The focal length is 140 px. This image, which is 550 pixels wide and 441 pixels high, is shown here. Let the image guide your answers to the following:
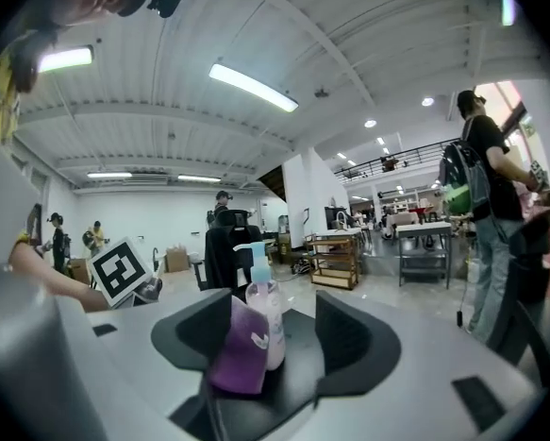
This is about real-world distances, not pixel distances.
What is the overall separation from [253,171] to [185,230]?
3034 mm

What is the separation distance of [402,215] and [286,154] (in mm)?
2982

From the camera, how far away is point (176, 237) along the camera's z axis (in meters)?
4.158

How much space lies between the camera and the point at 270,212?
17.782 feet

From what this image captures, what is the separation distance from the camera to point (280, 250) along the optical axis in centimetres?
374.5

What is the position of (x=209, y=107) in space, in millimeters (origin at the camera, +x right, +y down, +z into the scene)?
(-1036, -1828, 1816)

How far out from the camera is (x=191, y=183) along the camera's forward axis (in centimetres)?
433.8

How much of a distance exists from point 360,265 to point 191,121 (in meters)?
3.703

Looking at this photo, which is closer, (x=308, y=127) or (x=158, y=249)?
(x=308, y=127)

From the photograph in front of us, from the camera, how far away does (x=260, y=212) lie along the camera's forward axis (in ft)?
17.564

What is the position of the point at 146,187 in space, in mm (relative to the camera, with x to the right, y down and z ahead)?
(-3935, -1030, 3423)

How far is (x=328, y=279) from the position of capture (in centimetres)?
200.2

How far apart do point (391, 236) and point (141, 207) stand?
7010 millimetres

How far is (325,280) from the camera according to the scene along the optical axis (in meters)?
2.032

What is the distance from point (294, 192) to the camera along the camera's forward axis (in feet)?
12.233

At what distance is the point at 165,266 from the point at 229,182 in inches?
139.38

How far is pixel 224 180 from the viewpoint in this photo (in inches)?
187.15

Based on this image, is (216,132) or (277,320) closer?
(277,320)

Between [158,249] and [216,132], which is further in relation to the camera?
[158,249]

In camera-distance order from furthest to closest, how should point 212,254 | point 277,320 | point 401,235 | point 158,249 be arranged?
point 158,249
point 401,235
point 212,254
point 277,320

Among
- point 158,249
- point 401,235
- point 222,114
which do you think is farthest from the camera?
point 158,249

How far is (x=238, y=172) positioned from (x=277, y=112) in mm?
2330

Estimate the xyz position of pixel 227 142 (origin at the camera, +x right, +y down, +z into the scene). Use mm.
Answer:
(-1057, -1773, 2890)
